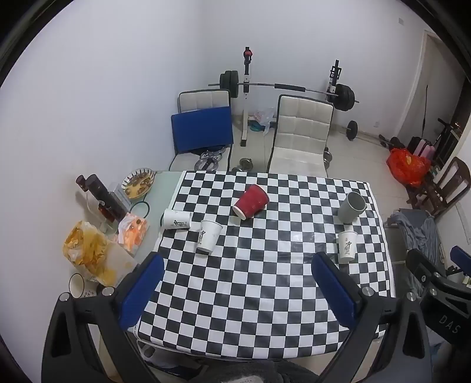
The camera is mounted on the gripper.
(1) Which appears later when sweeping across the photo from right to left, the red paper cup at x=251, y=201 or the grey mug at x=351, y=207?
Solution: The red paper cup.
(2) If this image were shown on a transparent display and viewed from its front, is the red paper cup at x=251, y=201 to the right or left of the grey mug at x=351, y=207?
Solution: Left.
